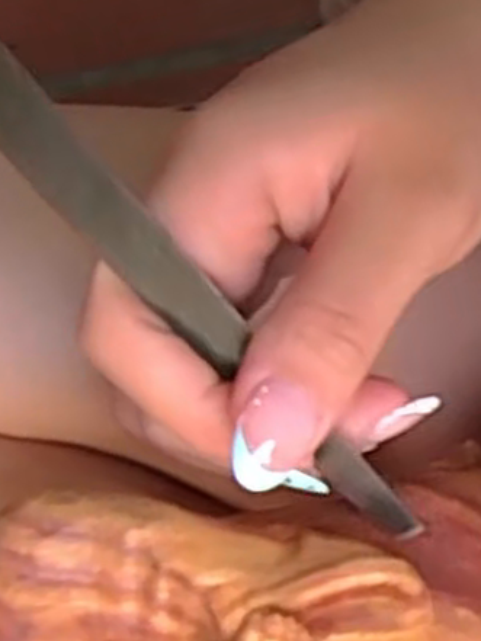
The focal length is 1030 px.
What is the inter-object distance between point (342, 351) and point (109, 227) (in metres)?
0.047

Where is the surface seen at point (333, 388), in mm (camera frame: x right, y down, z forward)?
(16, 12, 186)

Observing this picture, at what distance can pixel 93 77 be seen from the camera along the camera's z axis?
1.791 feet

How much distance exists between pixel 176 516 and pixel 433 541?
51 millimetres

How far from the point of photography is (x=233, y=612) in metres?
0.188

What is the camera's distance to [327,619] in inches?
7.60

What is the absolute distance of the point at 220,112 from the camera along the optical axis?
0.195 meters

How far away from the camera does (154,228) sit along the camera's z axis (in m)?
0.185

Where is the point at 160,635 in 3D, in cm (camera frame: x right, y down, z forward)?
(-1.5, 5.7, 19.5)

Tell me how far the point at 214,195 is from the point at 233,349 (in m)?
0.029

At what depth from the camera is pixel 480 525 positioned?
207 millimetres

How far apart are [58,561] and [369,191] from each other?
0.090m

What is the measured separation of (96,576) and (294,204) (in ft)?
0.259

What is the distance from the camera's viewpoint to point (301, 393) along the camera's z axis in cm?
18.4

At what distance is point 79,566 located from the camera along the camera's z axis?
0.195 meters

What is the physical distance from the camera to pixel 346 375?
186mm

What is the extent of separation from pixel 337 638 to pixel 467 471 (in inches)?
1.88

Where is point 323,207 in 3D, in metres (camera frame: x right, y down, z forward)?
(0.016, -0.022, 0.200)
